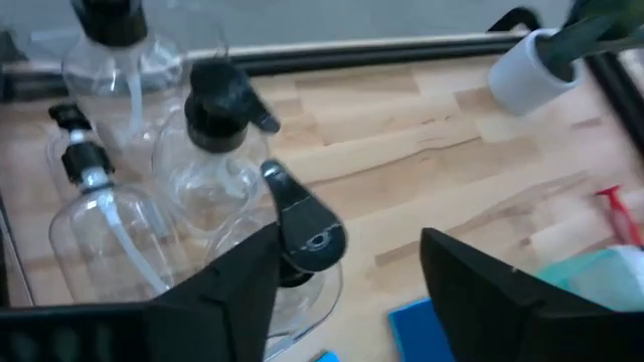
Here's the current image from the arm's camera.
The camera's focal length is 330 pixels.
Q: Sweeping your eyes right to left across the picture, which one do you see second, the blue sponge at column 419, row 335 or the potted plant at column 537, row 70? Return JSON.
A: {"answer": "the blue sponge"}
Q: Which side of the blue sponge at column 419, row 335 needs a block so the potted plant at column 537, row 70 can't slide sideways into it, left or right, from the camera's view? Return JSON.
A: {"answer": "right"}
